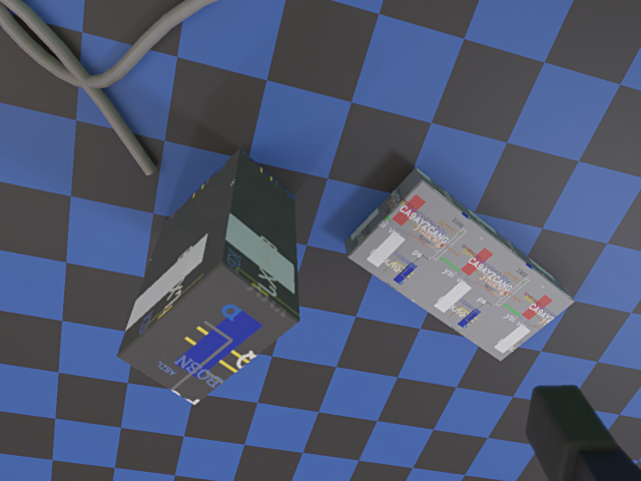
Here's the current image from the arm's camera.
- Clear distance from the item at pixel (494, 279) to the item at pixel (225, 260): 41 mm
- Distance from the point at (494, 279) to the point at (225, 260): 183 mm
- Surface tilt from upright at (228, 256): 0°
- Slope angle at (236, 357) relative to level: 0°
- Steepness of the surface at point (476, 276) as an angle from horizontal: 0°
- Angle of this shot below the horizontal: 59°
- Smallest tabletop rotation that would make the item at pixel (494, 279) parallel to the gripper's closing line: 40°
